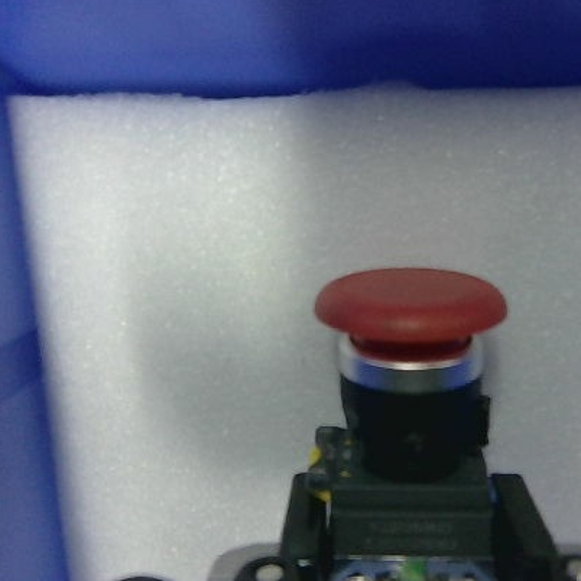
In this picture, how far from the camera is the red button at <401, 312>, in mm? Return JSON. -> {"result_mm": 126}
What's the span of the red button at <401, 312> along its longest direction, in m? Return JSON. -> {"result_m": 0.038}
